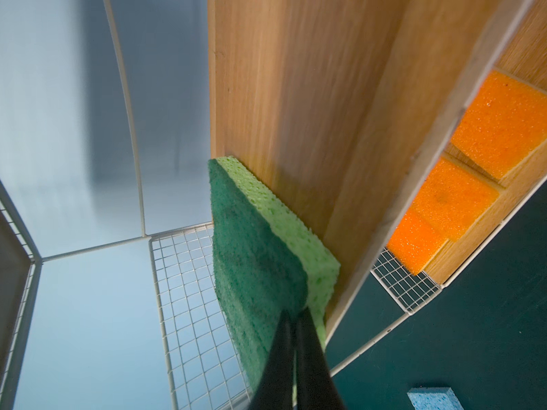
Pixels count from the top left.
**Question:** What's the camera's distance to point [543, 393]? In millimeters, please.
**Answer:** That's 231 mm.

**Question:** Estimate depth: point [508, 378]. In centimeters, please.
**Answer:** Roughly 25.6 cm from the viewpoint.

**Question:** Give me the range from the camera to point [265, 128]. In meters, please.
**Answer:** The depth is 0.115 m.

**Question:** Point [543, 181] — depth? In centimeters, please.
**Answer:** Somewhere near 19.7 cm.

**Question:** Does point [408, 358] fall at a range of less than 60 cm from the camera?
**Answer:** Yes

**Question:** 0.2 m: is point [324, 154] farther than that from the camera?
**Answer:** No

